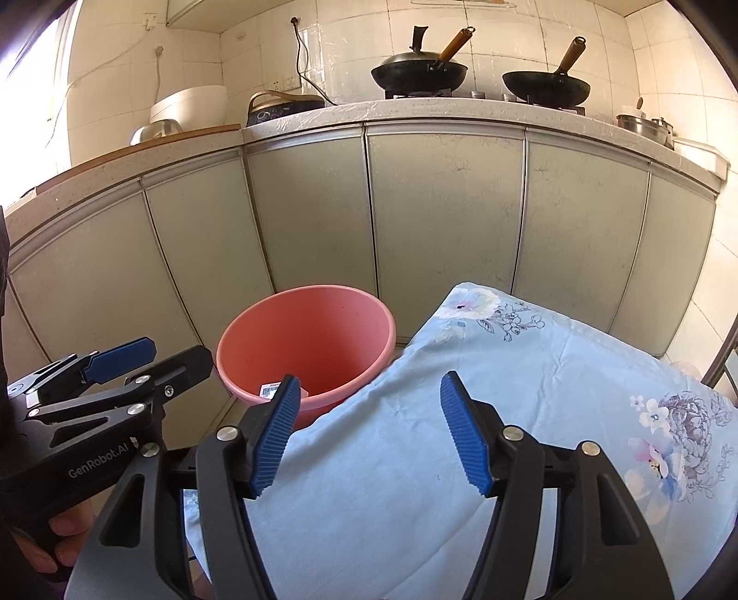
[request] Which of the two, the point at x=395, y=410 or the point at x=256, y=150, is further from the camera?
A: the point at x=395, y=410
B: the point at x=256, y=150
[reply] B
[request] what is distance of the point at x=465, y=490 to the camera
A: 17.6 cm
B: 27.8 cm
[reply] A
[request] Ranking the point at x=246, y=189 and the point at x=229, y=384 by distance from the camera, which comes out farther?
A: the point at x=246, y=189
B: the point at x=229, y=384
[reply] A
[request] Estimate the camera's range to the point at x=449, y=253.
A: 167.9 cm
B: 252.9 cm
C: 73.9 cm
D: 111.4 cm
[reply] C
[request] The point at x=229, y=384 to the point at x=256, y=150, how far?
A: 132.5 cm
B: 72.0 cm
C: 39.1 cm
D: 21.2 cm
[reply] B
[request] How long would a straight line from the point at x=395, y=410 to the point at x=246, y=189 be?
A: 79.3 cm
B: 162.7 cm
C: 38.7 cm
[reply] A
